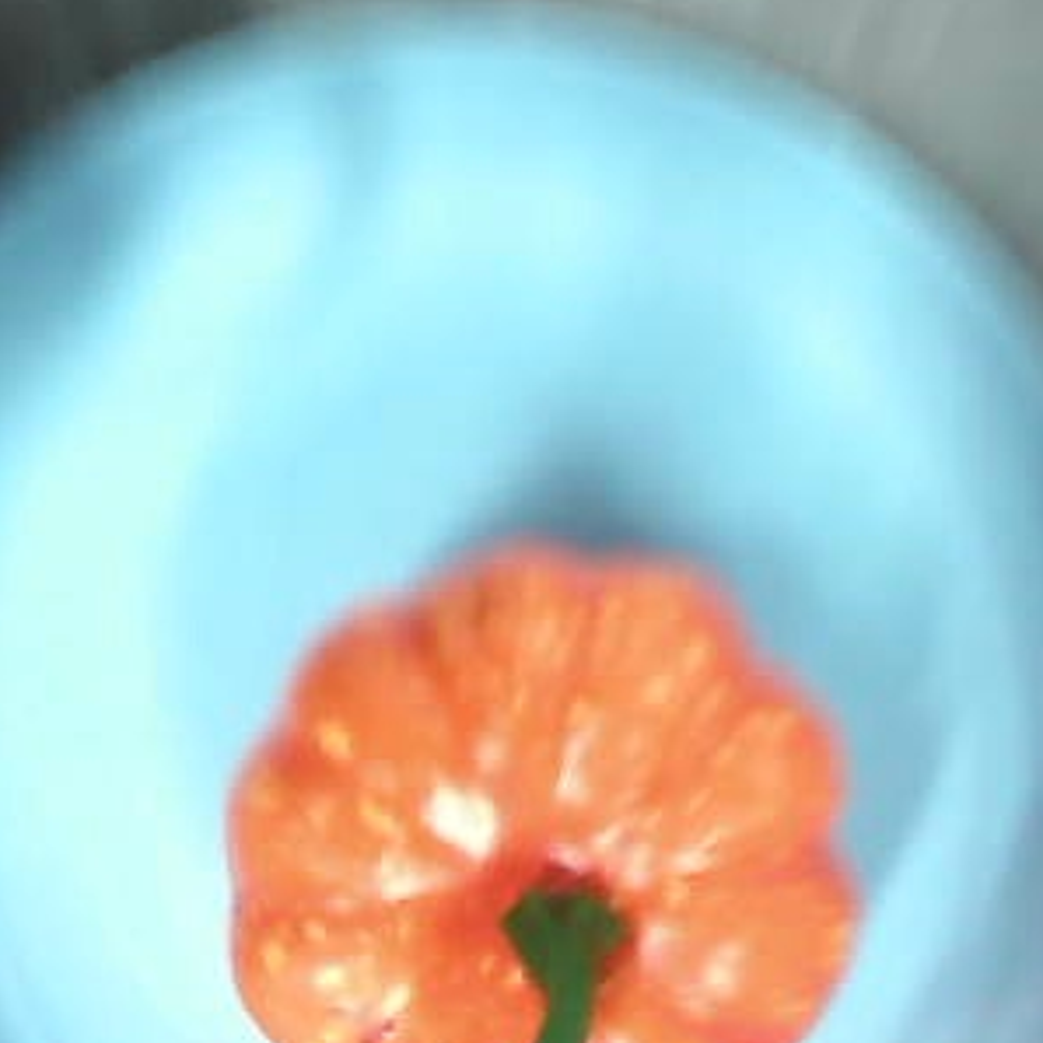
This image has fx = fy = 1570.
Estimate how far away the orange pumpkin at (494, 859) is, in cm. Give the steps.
True size ≈ 7.1 cm
Edges: (234, 866), (832, 852)
Size in pixels = sqrt((832 - 234)^2 + (866 - 852)^2) = 598 px
Depth = focal length * true size / size in pixels = 1570 * 7.1 / 598 = 18.6 cm
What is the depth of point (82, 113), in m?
0.263
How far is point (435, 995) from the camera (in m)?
0.179
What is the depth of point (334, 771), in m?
0.186
